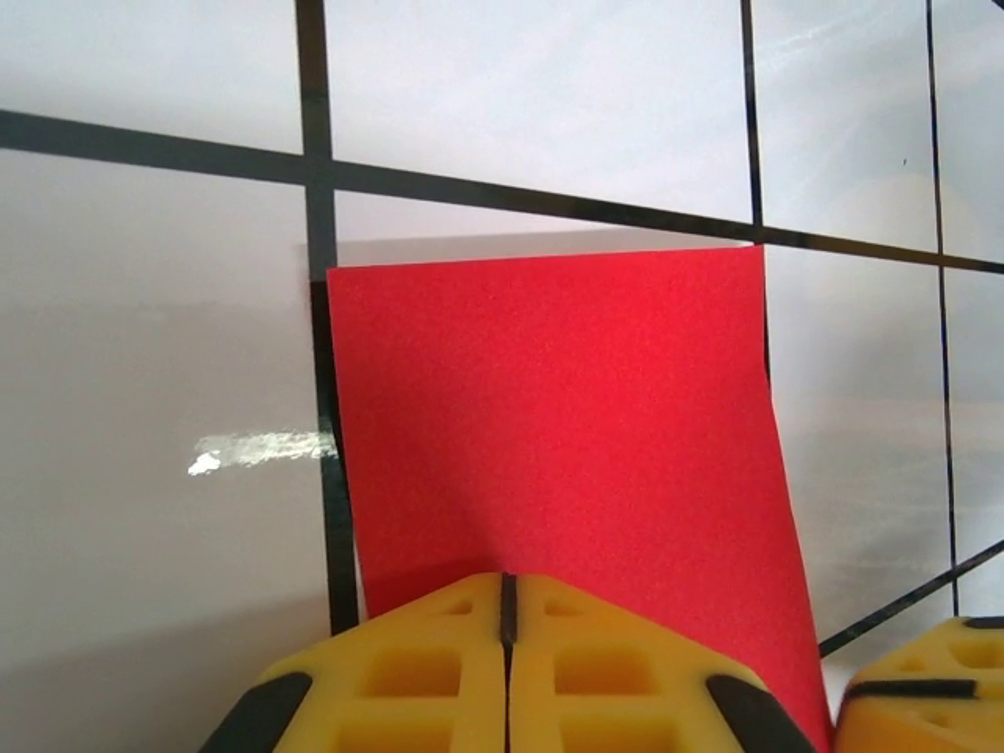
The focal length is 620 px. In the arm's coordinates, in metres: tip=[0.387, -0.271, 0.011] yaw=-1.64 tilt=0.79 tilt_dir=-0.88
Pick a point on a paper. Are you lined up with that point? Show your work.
Paper: pixel (565, 425)
Where the gripper would land if lowered straight down: (493, 599)
Gap right in the picture ≈ 0.012 m
Gap up in the picture ≈ 0.027 m
Picture right, in the arm's axes = (cos(yaw), sin(yaw)) = (cos(-1.64), sin(-1.64)) = (-0.069, -0.998)
Picture up, in the arm's axes = (-sin(yaw), cos(yaw)) = (0.998, -0.069)
Move = gap right × picture right + gap up × picture up = 0.012 × (-0.069, -0.998) + 0.027 × (0.998, -0.069) = (0.026, -0.014) m
Goal = tip + move = (0.387, -0.271) + (0.026, -0.014) = (0.413, -0.285) m
Length of the move = √(0.026² + (-0.014)²) = 0.030 m
Lined up (within 0.02 m)? 0.030 ≥ 0.02, so no
